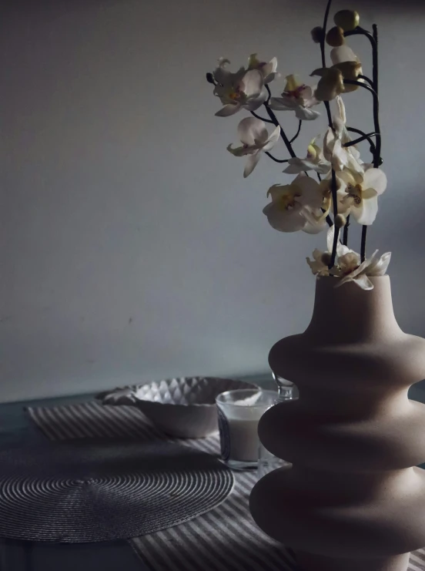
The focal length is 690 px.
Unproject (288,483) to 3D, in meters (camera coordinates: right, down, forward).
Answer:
(0.07, 0.18, 0.64)

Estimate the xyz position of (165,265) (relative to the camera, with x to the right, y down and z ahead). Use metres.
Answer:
(-0.10, -0.04, 1.47)

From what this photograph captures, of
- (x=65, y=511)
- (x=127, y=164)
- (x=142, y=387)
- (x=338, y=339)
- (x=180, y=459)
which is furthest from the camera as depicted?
(x=127, y=164)

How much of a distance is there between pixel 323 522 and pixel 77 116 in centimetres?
101

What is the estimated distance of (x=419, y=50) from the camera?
1.66m

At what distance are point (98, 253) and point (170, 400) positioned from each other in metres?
0.38

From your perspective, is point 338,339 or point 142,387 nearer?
point 338,339

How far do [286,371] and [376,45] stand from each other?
31 cm

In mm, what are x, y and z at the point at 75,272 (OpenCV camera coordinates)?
(-280, -27, 1407)

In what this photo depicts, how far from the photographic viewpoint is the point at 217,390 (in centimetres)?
121

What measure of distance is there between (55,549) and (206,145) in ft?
3.17

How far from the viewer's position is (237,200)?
1.51 m

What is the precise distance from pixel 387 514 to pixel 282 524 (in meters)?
0.09

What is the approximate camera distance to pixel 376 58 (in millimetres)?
622

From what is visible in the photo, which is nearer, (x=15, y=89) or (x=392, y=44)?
(x=15, y=89)

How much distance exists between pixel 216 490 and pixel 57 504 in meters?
0.19

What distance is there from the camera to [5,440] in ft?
3.59

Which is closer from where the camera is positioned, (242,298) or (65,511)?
(65,511)

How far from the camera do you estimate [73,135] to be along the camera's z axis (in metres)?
1.37

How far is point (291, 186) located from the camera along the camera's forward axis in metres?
0.62

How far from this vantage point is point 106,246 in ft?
4.65

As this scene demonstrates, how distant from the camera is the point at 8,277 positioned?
1.36m

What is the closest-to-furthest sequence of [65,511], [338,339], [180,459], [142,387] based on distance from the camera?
[338,339], [65,511], [180,459], [142,387]
